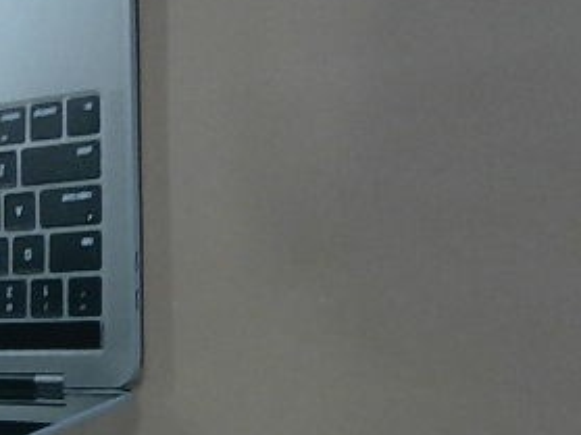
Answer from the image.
The distance between the camera and the spot at 234,182 comes out to 14.5 inches.
Of the spot at 173,304 and the spot at 557,344, the camera is farther from the spot at 173,304.
From where the picture was taken, the spot at 434,388 is about 13.0 inches away.
A string stretched from the spot at 234,182 to the spot at 153,406 would measure 3.7 inches.
Straight-line distance, the spot at 434,388 to the spot at 11,180: 7.7 inches.
The range from the camera to the spot at 153,406 is 14.7 inches.
